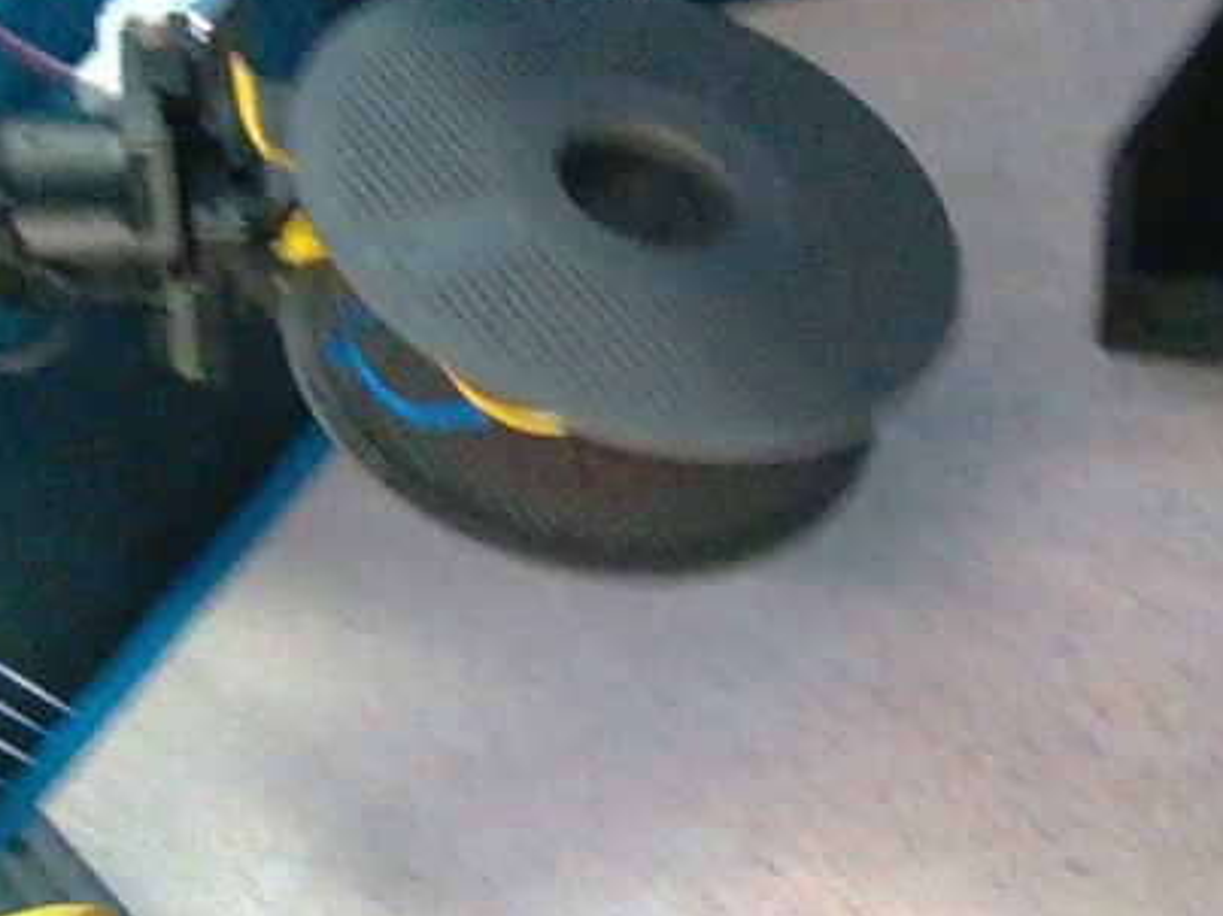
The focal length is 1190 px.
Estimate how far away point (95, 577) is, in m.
0.741
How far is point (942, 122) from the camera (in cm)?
61.5
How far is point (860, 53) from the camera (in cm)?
71.6
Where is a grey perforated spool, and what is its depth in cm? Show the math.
Pixel: (629, 216)
Opposite edges: (317, 51), (918, 369)
Size in pixels = sqrt((918 - 317)**2 + (369 - 51)**2) = 680 px
Real size ~ 19.1 cm
Depth = focal length * real size / size in pixels = 1190 * 19.1 / 680 = 33.4 cm
